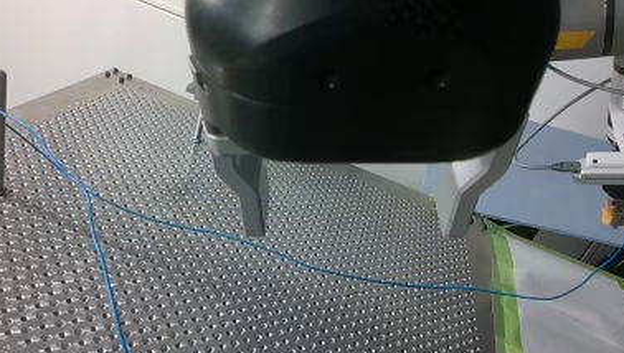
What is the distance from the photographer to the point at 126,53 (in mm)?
1520

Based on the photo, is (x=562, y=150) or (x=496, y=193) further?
(x=562, y=150)

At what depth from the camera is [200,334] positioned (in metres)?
0.525

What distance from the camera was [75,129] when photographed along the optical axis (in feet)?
2.604

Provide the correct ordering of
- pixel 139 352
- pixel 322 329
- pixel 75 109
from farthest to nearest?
pixel 75 109
pixel 322 329
pixel 139 352

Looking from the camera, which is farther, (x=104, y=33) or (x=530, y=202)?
(x=104, y=33)

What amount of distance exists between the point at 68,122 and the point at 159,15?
2.450 feet

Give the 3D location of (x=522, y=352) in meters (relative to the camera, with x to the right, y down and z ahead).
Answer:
(0.288, 0.241, 0.675)

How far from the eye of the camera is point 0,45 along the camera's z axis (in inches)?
62.81

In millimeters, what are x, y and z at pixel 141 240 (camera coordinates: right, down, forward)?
(-212, 79, 622)

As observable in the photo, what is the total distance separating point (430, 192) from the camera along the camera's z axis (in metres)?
1.044

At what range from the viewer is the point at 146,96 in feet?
3.221

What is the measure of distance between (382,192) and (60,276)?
590 millimetres

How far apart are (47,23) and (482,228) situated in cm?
137.3

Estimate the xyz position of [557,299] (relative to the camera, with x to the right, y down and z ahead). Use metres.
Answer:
(0.417, 0.209, 0.843)

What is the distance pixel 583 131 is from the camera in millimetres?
1463

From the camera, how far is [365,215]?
33.90 inches

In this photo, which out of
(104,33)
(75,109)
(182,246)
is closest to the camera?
(182,246)

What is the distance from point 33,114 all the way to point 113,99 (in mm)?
155

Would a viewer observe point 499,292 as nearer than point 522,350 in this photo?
No

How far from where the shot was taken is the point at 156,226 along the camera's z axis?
0.655 m

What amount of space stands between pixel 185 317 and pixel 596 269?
82.7cm

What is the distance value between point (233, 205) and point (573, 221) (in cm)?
69.2
